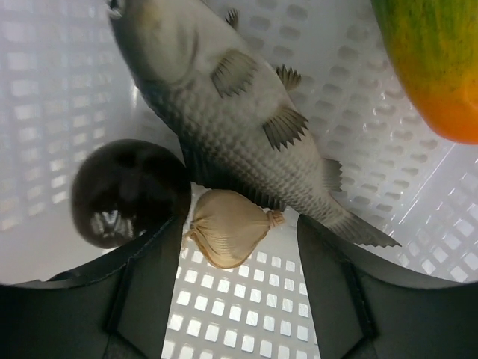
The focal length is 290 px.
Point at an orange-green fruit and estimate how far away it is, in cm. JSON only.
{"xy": [437, 60], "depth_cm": 10.3}
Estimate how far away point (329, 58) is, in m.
0.148
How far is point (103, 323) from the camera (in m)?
0.065
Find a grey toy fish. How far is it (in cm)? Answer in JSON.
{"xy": [225, 105], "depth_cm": 12.4}
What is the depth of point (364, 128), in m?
0.164
